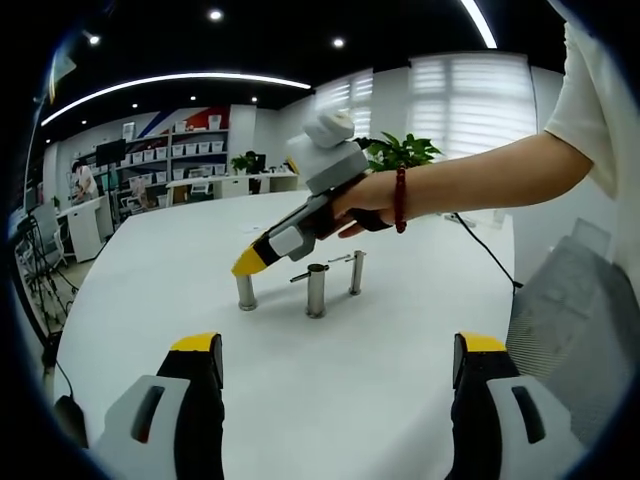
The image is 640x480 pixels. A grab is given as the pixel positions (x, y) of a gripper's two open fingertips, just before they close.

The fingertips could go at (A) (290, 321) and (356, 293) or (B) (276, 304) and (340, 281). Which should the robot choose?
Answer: B

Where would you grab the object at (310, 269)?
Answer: [[282, 292], [340, 290]]

